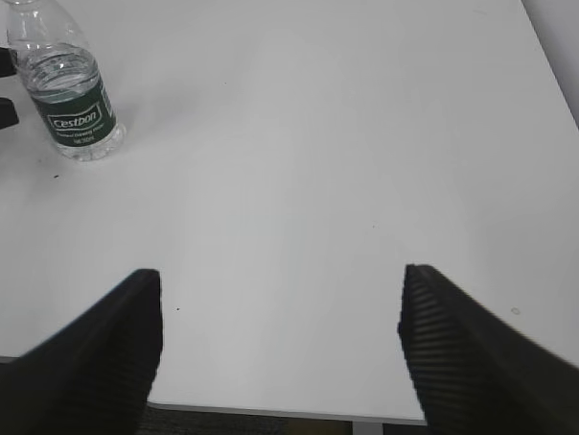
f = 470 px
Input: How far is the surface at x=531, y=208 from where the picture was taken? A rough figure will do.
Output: 43 cm
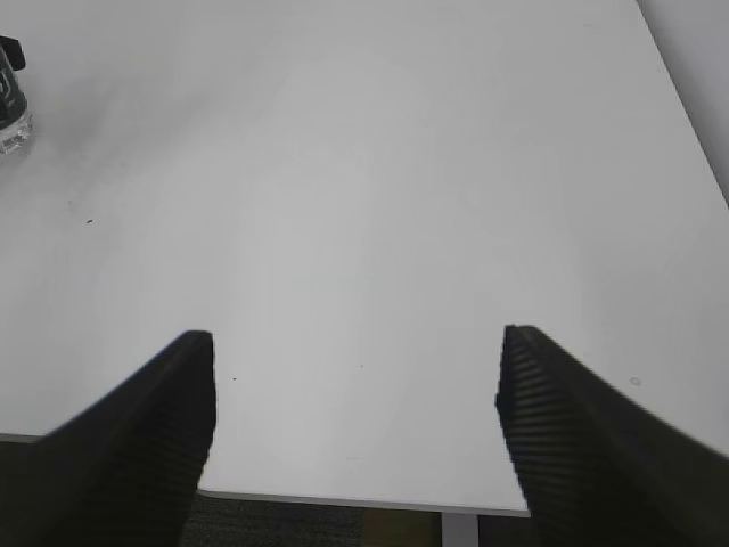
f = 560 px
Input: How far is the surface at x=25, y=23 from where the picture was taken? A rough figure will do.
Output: 57 cm
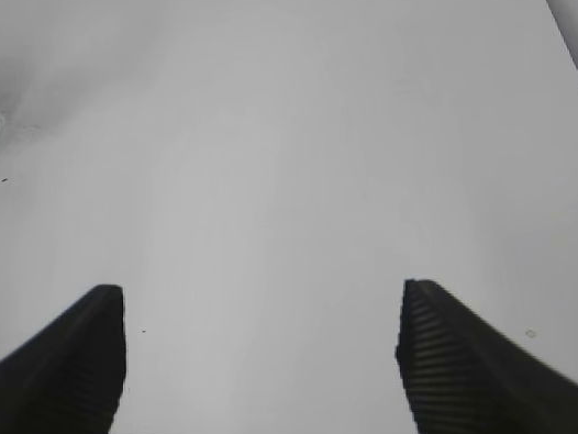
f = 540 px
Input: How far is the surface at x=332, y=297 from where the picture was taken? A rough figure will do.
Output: 38 cm
